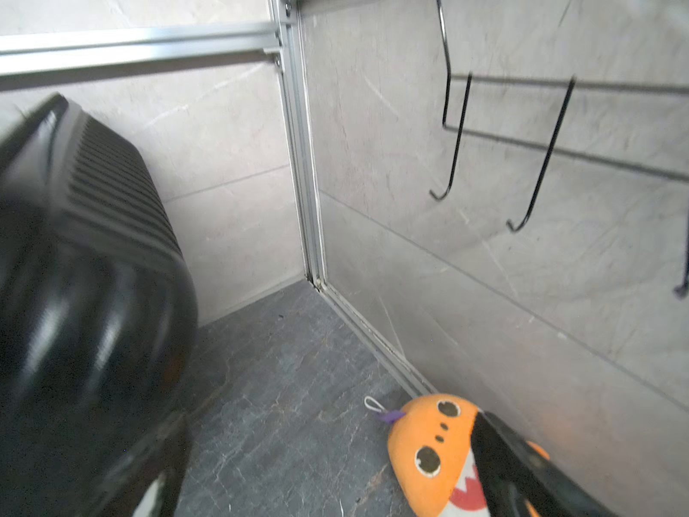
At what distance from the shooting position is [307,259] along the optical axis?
637mm

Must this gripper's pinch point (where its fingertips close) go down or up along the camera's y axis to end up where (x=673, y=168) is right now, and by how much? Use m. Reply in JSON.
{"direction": "up", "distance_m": 0.102}

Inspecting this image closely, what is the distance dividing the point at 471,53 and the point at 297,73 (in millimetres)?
293

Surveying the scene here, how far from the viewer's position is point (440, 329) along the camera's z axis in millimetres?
415

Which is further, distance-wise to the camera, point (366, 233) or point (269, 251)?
point (269, 251)

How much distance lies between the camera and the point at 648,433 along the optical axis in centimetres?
24.7

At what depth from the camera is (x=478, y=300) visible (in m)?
0.345

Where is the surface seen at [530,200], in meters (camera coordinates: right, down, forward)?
(0.163, -0.048, 0.258)

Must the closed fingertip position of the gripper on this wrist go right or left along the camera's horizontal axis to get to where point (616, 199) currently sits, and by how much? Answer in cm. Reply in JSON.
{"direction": "right", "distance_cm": 19.5}

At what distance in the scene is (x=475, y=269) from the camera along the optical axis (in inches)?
13.16

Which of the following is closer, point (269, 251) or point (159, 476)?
point (159, 476)

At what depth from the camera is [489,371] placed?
0.367 meters

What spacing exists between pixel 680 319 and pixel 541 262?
0.090m

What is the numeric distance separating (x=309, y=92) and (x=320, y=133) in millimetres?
61

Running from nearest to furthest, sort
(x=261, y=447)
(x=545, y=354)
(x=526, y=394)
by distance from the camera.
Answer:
(x=545, y=354) → (x=526, y=394) → (x=261, y=447)

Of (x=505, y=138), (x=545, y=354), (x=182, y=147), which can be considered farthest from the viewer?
(x=182, y=147)

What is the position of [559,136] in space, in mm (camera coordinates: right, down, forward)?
(163, -86, 224)

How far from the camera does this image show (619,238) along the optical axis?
218mm

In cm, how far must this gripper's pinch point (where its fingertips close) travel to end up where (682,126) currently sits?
24.7

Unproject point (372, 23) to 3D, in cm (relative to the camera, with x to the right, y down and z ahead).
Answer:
(3.2, -24.9, 33.0)

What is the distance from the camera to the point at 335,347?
49.8 centimetres

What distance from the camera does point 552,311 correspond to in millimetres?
278

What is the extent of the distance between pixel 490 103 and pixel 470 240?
5.06 inches

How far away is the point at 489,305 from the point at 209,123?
1.497 ft

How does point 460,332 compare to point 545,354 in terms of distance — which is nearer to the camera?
point 545,354

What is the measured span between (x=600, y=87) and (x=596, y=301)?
0.499 feet

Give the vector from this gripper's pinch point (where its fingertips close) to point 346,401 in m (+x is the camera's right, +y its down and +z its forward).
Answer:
(0.004, 0.142, 0.324)
